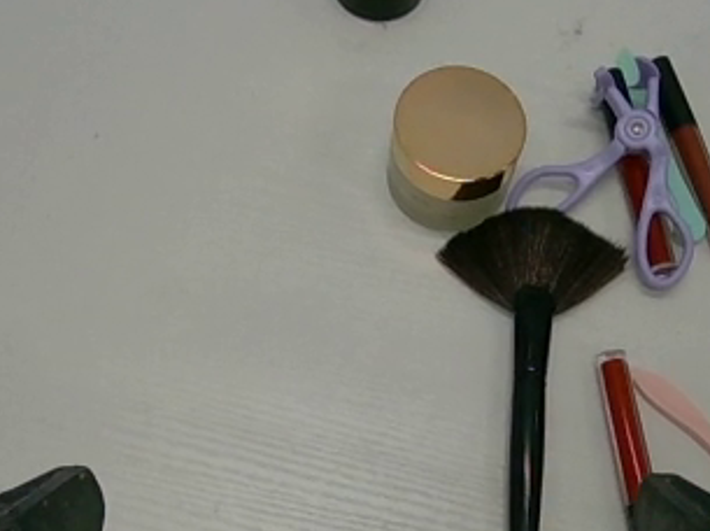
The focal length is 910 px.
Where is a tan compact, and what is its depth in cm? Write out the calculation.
Position in the image: (459, 119)
Edges: (448, 228), (466, 68)
Size in the image = √((466 - 448)² + (228 - 68)²) = 161 px
Actual size ≈ 6.6 cm
Distance = focal length · actual size / size in the image = 910 · 6.6 / 161 = 37.3 cm
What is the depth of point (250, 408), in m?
0.377
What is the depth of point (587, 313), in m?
0.399
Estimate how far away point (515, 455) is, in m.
0.370
